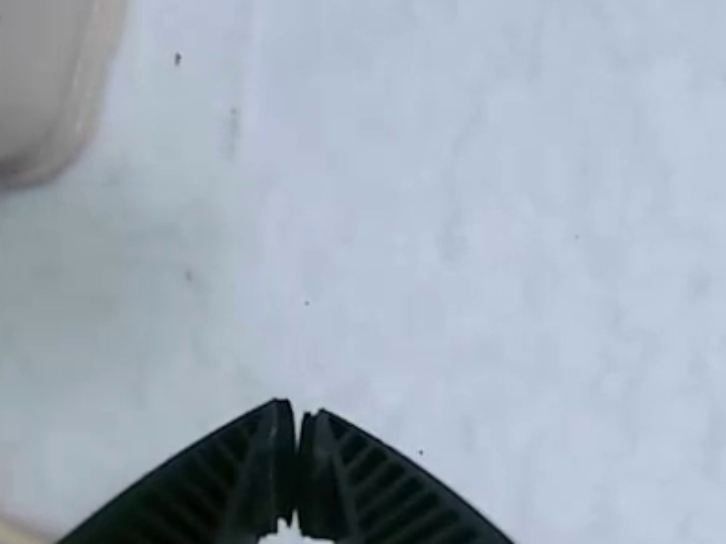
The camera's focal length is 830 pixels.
Checking: how far is point (294, 260) from my camera right now?
A: 18.0 cm
B: 10.6 cm
A: 18.0 cm
How far does point (182, 197) lie from the point of view of this shot?
A: 18.1 cm
B: 149.6 cm
C: 36.5 cm
D: 73.9 cm
A: 18.1 cm
Checking: how far is point (171, 102) from my camera right now?
A: 18.0 cm
B: 60.4 cm
C: 40.3 cm
D: 26.9 cm
A: 18.0 cm
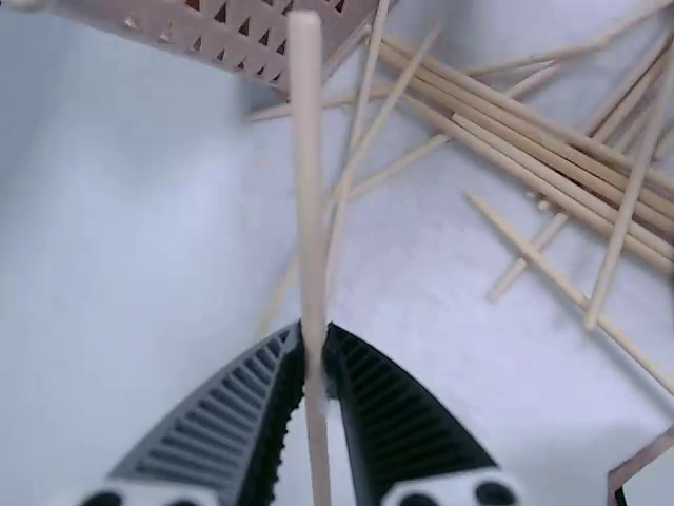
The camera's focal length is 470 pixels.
Checking: how far is the basket at (212, 25) from my camera right now?
A: 28.5 cm
B: 43.5 cm
C: 18.7 cm
D: 12.2 cm
C: 18.7 cm
How far does point (619, 35) lie from the point of view of this shot?
A: 21.0 cm
B: 6.5 cm
C: 37.8 cm
D: 11.7 cm
A: 21.0 cm
Checking: how far is point (527, 148) from my camera right now?
A: 107.3 cm
B: 231.8 cm
C: 49.7 cm
D: 23.0 cm
D: 23.0 cm
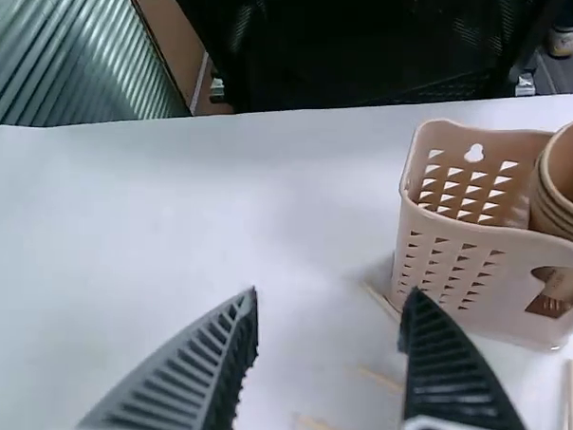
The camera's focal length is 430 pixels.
Checking: how far is point (82, 113) from my camera right now?
A: 43.4 cm
B: 84.5 cm
B: 84.5 cm
How far does the brown board at (173, 38) lie from the point of view of this shot?
A: 106.4 cm
B: 227.2 cm
A: 106.4 cm
Checking: how far is the white table at (148, 210) from my camera right now?
A: 22.9 cm
B: 97.6 cm
C: 47.3 cm
D: 11.1 cm
C: 47.3 cm
